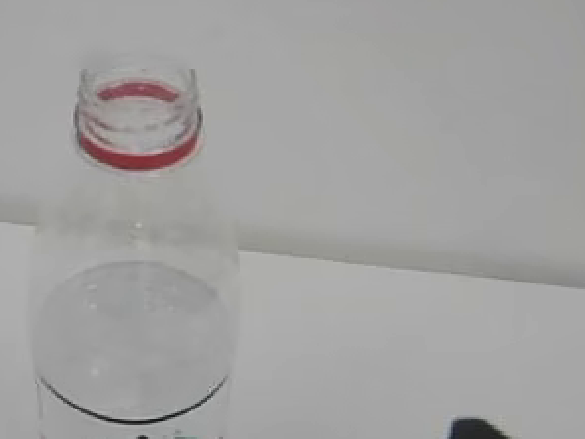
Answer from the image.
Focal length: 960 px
<question>Please tell me whether the point at (24, 117) or the point at (127, 355) is farther from the camera.</question>
<answer>point at (24, 117)</answer>
<question>What's the distance from my viewpoint to the point at (8, 146)? Use mm. Roughly is fine.</question>
<answer>499</answer>
<question>Let me know the depth of the bottle at (130, 347). Use mm. Roughly is fine.</question>
<answer>264</answer>
<question>Give me the depth of the point at (412, 225). Use mm. Roughly is fine.</question>
<answer>523</answer>
<question>distance the bottle at (130, 347) and the point at (259, 347)
Use mm. Roughly is fine.</question>
<answer>208</answer>
<question>For this image, determine the depth of the point at (259, 347). Use mm. Roughly is fine.</question>
<answer>469</answer>
